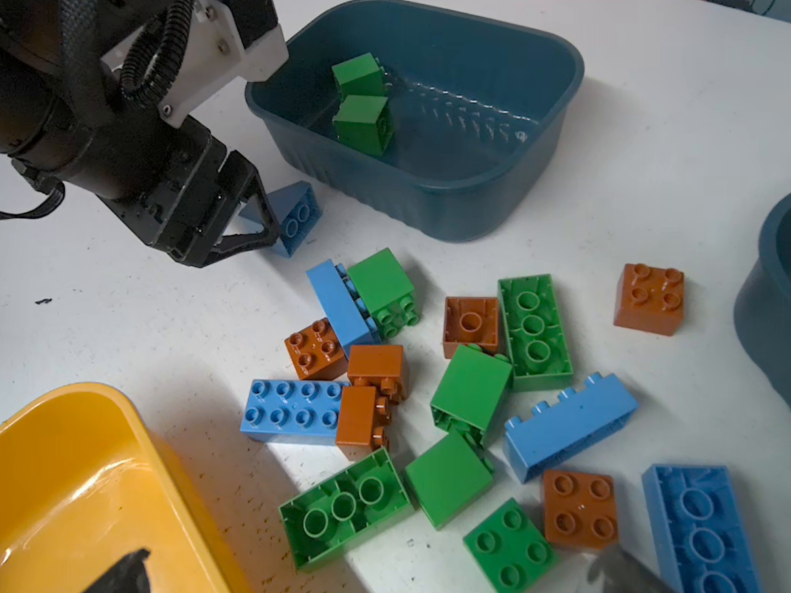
If the image were rotated 180 degrees, which side of the blue sloped brick located at (298, 217) would the single brown brick located at (650, 298) be on, left or right? -> Left.
If your gaze crosses the photo side to side and lands on the blue sloped brick located at (298, 217) earlier than the single brown brick located at (650, 298), which edge is it heading toward, right or left? -> Right.
